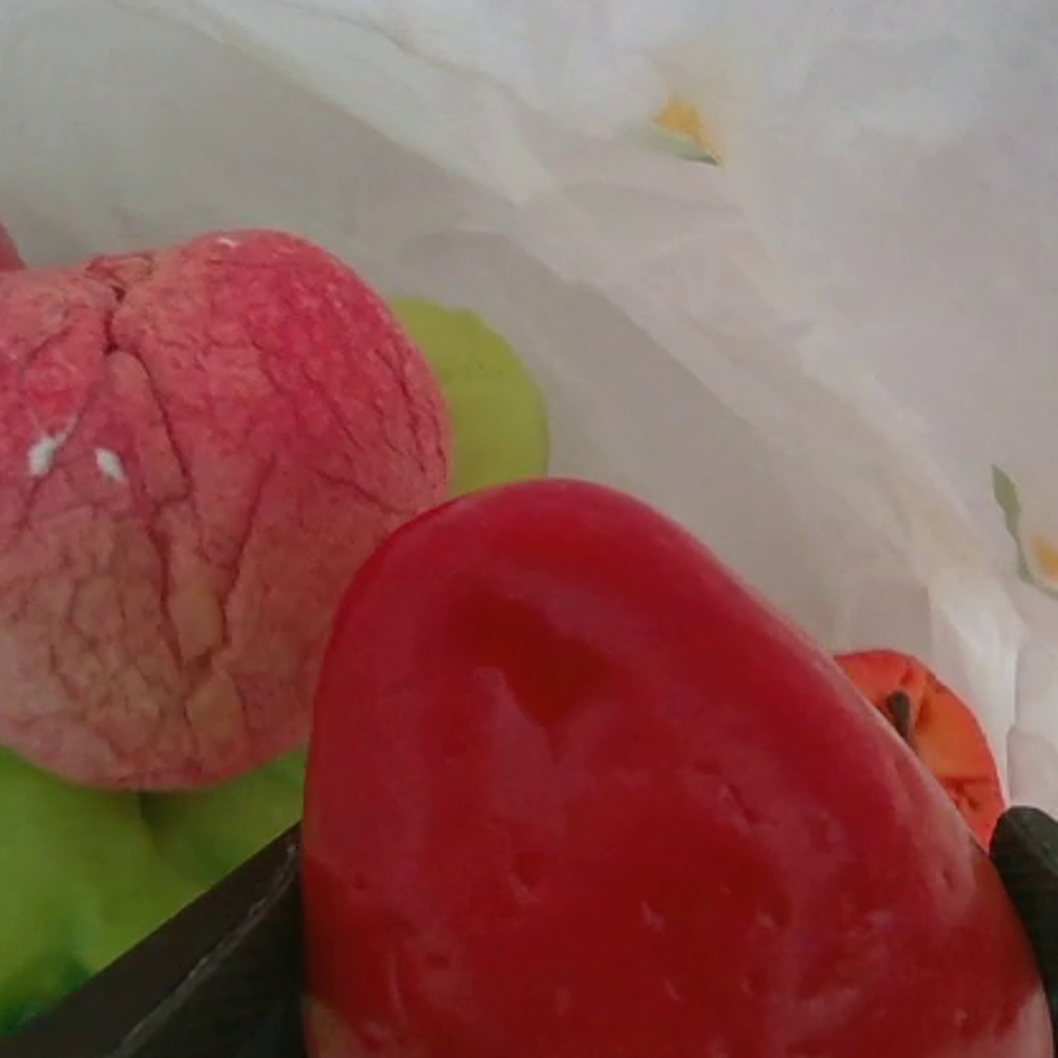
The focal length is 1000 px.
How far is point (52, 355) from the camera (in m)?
0.095
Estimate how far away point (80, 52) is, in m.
0.206
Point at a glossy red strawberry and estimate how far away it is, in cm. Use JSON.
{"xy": [646, 804], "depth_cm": 7.5}
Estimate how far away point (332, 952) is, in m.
0.075
